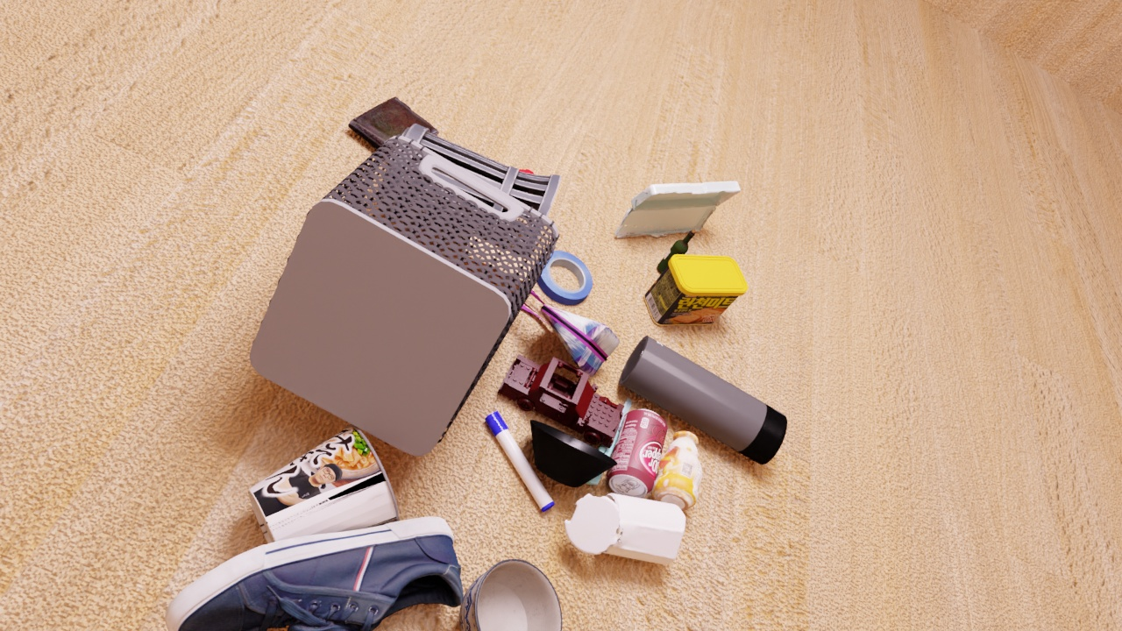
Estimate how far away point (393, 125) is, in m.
1.267
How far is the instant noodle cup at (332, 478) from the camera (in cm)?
85.7
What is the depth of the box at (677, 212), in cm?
136.4
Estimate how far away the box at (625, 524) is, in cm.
99.6
